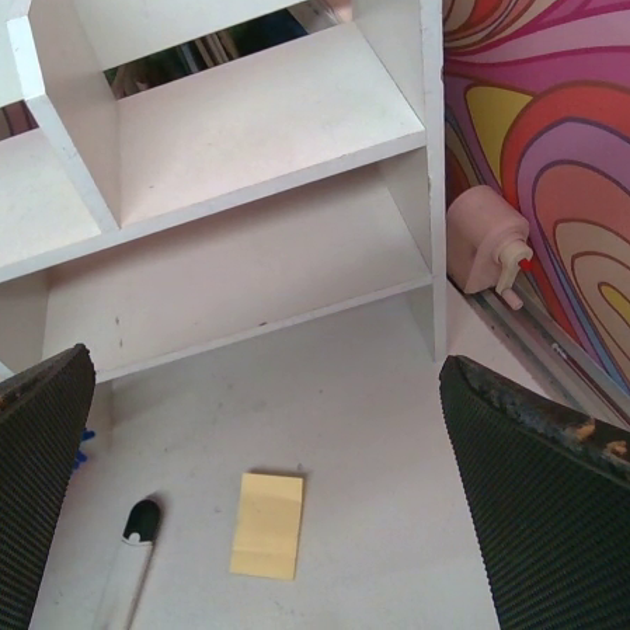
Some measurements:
What's the z-distance of the yellow note from the camera? [millimeters]
434mm
How long is the yellow note? [millimeters]
74mm
What depth does the camera see the pink bottle at? [millimeters]
486mm
Ignore everything else; how wide is the yellow note? [millimeters]
49mm
